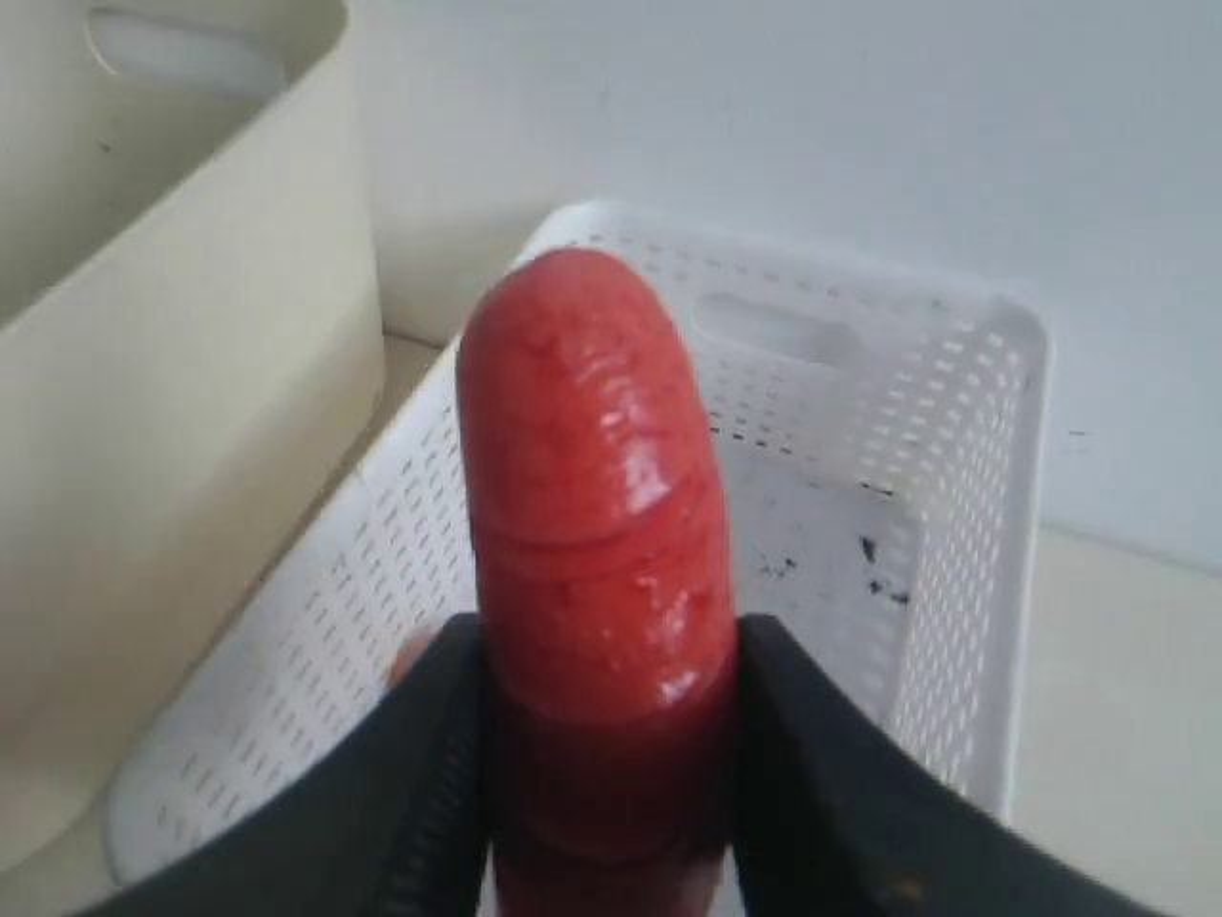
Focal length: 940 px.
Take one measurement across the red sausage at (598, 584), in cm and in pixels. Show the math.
True size ≈ 2.6 cm
Edges: (480, 594), (729, 573)
Size in the image = √((729 − 480)² + (594 − 573)²) = 250 px
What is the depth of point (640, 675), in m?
0.089
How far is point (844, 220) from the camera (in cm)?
26.8
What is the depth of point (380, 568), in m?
0.233
